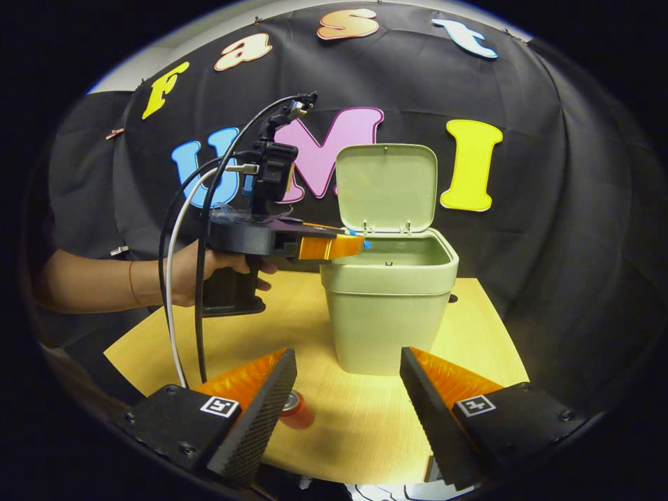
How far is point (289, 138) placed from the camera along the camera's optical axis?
0.542m

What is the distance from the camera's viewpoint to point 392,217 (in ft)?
1.434

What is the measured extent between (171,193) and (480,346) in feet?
3.774

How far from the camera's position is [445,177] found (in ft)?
1.686

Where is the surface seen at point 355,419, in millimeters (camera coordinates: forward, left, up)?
(272, -32, -324)

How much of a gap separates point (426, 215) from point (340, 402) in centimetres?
44.0

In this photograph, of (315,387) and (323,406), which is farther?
(315,387)

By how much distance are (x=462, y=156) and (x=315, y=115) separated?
1.333 ft

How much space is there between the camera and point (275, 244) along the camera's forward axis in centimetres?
19.3

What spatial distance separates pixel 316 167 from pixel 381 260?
33.4 centimetres

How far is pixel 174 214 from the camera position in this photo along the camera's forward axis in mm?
737

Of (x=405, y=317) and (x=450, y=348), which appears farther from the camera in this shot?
(x=450, y=348)

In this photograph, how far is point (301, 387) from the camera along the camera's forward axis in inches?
14.07

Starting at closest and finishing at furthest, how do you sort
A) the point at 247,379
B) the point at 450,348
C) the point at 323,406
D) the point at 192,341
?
the point at 247,379 → the point at 323,406 → the point at 450,348 → the point at 192,341

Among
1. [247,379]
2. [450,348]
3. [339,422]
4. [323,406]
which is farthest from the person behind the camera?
[450,348]

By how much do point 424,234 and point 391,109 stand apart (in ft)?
1.237

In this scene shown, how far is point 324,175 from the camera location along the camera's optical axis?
0.587 m

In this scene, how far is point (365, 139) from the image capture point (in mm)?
508

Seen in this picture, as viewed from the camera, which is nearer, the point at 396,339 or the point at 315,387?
the point at 396,339

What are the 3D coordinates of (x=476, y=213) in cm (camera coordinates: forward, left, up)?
(54.6, -41.1, 12.7)

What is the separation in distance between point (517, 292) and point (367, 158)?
80.6cm

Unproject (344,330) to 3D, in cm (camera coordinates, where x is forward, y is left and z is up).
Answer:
(33.3, -1.5, -14.3)

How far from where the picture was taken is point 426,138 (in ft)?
1.547
